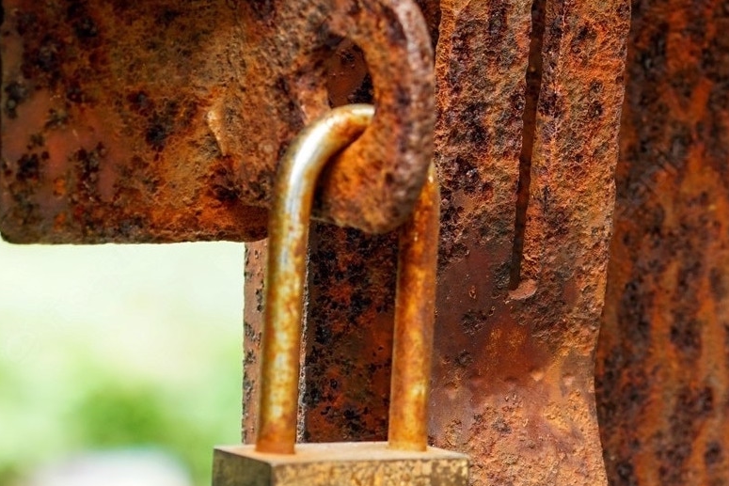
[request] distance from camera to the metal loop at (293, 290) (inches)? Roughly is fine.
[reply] About 15 inches from the camera.
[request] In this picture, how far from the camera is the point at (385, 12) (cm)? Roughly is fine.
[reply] Approximately 38 centimeters.
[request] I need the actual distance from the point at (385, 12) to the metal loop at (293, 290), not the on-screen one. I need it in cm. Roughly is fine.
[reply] ~4 centimeters
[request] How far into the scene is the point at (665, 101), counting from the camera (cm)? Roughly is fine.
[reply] Roughly 51 centimeters from the viewpoint.
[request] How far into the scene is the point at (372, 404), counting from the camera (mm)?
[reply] The depth is 459 millimeters.
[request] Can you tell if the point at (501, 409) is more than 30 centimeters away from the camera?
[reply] Yes
